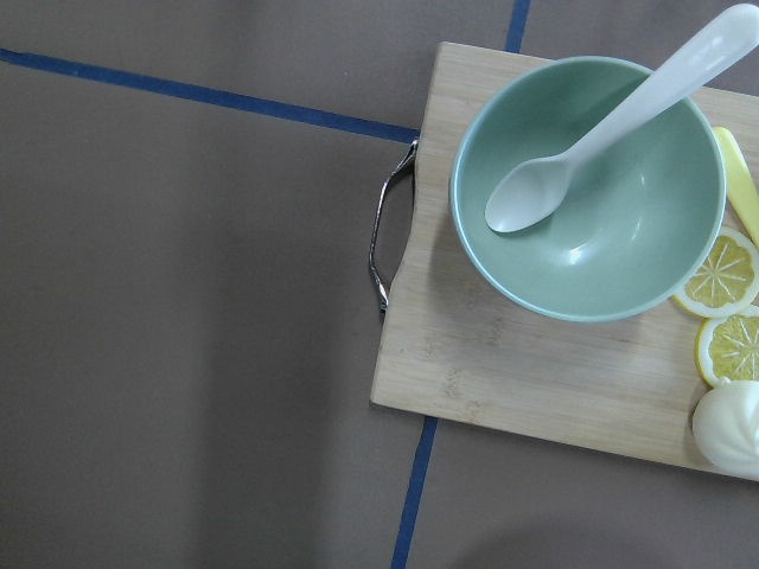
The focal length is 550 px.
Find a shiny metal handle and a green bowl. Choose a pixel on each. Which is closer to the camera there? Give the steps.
Shiny metal handle: pixel (404, 166), depth ≈ 36.5 cm
Green bowl: pixel (631, 234), depth ≈ 32.0 cm
Depths: 32.0 < 36.5
Closer to the camera: green bowl
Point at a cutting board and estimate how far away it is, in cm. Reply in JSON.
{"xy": [467, 356], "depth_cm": 35.9}
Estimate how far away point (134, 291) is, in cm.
37.6
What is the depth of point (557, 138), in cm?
32.7
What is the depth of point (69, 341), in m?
0.379
